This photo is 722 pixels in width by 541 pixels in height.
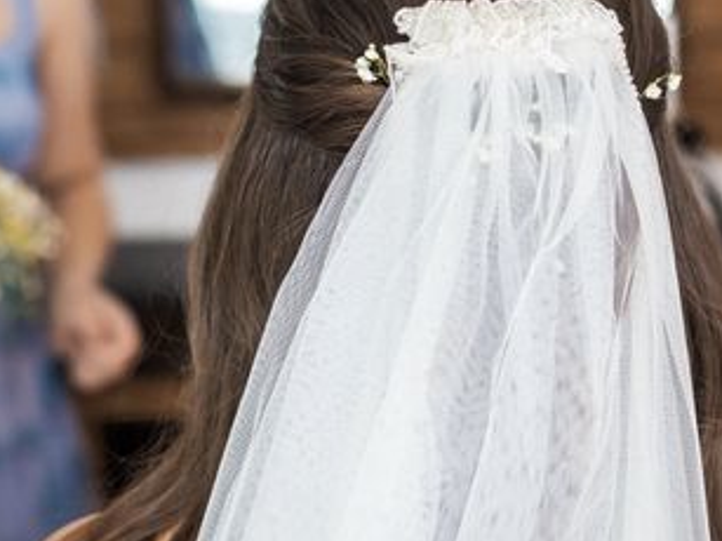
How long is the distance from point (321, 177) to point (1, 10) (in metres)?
1.50

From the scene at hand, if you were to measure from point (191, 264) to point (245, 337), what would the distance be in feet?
0.28

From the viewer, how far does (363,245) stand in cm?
118

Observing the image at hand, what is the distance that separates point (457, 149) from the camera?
1159 millimetres

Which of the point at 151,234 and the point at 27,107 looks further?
the point at 151,234

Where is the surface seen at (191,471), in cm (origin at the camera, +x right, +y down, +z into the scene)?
(-13, 15, 136)

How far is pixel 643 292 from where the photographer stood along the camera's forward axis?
46.7 inches

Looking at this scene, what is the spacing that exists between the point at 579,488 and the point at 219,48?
7.51 ft

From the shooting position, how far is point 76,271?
2724mm

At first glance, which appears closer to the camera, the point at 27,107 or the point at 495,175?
the point at 495,175

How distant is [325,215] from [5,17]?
1.57 metres

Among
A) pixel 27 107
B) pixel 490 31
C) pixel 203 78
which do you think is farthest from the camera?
pixel 203 78

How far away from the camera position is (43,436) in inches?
104

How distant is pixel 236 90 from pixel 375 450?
2283 mm

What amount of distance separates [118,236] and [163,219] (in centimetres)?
9

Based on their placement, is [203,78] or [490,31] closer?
[490,31]

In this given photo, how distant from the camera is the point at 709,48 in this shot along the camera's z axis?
331 centimetres

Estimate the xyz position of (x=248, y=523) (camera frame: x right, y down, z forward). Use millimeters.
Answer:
(-74, 167, 1213)

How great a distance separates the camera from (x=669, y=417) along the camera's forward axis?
1200 mm

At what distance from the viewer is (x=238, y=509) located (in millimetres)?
1219

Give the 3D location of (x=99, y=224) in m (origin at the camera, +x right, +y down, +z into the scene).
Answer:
(-0.40, -0.07, 2.76)

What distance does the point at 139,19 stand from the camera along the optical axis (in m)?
3.37

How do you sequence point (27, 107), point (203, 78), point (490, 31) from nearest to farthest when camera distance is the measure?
point (490, 31), point (27, 107), point (203, 78)
